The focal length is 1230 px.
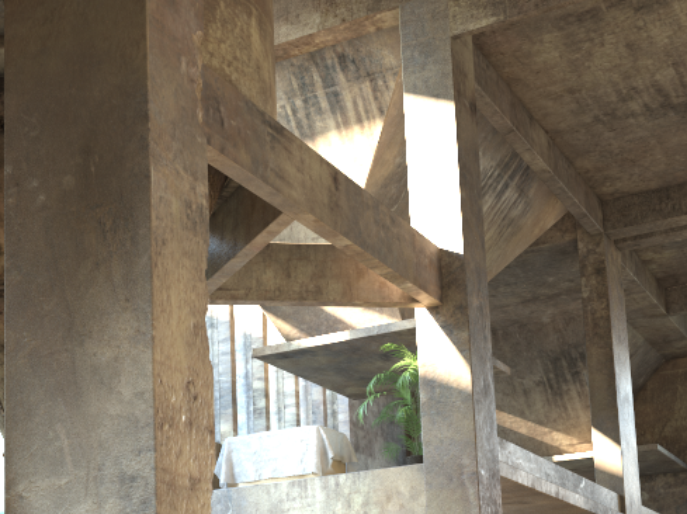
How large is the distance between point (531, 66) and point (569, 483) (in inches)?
219

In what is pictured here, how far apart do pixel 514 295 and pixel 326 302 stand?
36.1ft

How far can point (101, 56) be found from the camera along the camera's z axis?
763cm

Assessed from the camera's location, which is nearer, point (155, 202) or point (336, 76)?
point (155, 202)

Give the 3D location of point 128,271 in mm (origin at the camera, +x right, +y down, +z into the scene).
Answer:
(-1224, 82, 7094)

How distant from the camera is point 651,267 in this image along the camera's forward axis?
966 inches

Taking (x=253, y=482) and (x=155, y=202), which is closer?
(x=155, y=202)

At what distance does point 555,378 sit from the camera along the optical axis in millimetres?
26266

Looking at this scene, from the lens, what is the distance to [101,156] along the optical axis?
7417 millimetres

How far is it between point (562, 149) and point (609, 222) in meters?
2.37

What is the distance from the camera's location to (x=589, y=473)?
27935mm

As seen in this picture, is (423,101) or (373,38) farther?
(373,38)

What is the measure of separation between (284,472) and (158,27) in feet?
28.3

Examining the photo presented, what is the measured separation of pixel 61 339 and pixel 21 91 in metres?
1.65

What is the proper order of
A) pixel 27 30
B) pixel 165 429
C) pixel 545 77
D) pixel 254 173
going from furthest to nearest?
pixel 545 77
pixel 254 173
pixel 27 30
pixel 165 429

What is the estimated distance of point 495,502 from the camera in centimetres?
1337

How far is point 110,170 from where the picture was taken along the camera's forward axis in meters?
7.36

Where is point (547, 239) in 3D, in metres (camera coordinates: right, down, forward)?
(3.42, -0.26, 21.45)

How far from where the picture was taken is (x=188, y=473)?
272 inches

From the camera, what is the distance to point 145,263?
706cm

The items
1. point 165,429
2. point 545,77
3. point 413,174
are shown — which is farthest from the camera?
point 545,77

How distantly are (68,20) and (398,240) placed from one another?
5.70 m

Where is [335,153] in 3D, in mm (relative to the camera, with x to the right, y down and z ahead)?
(-118, -1288, 16387)
